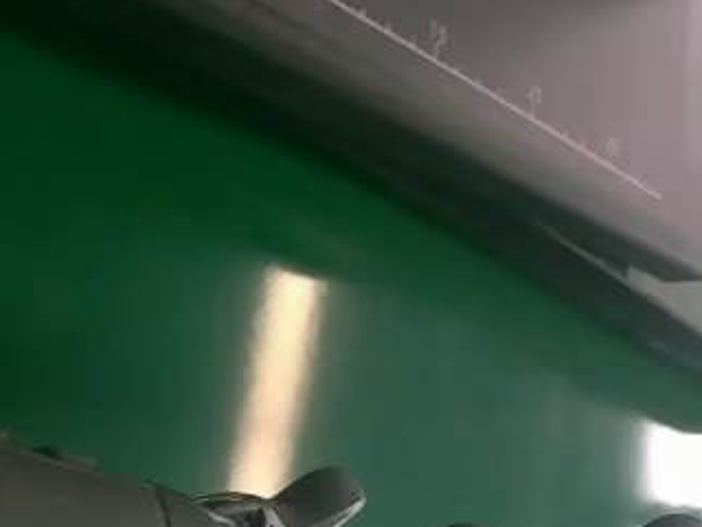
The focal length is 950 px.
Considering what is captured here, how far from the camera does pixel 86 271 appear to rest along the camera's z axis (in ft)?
1.03

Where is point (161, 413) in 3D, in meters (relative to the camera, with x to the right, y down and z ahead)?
(-0.063, 0.051, 0.327)

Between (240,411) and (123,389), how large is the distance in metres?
0.05

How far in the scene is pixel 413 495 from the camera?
0.40 m

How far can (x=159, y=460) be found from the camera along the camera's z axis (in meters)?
0.32

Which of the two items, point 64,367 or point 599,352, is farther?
point 599,352

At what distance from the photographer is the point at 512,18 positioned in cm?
31.8

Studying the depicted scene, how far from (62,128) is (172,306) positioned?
0.07 m

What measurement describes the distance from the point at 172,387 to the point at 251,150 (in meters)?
0.09

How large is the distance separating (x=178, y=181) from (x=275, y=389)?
8.4cm

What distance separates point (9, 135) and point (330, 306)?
134mm

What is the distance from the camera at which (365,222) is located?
39.5cm

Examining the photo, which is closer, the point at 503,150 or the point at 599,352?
the point at 503,150

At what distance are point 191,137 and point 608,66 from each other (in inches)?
6.18

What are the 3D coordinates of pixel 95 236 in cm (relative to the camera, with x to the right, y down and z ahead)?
(-8.1, -0.8, 31.6)

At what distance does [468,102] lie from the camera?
0.979 ft

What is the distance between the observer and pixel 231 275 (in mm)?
350

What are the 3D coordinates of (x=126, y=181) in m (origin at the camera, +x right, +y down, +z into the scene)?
(-0.073, -0.027, 0.325)

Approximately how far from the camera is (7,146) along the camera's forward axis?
0.985 ft

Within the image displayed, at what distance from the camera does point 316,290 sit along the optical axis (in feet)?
1.23
